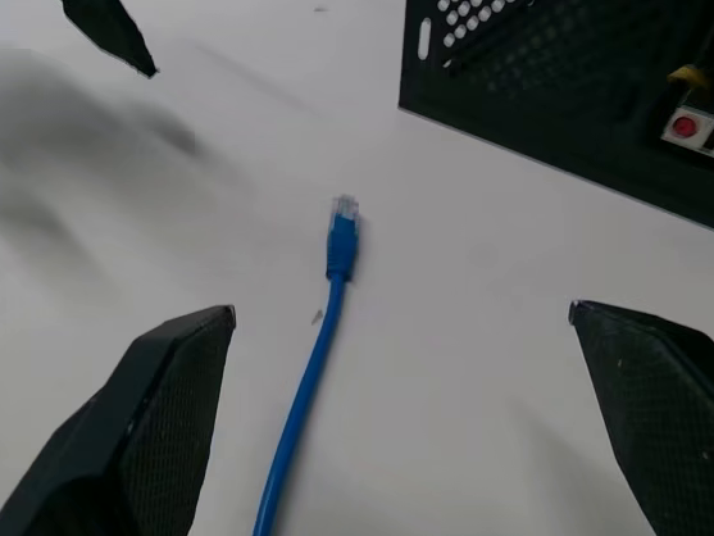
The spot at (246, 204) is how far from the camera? I'd say 226mm.
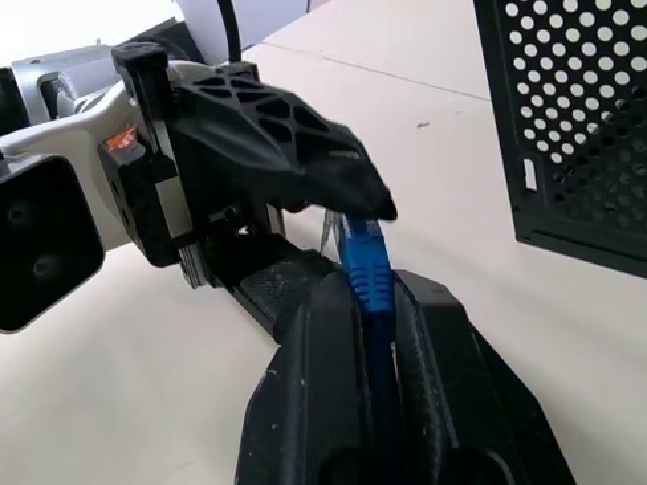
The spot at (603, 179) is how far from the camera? I'd say 202mm.
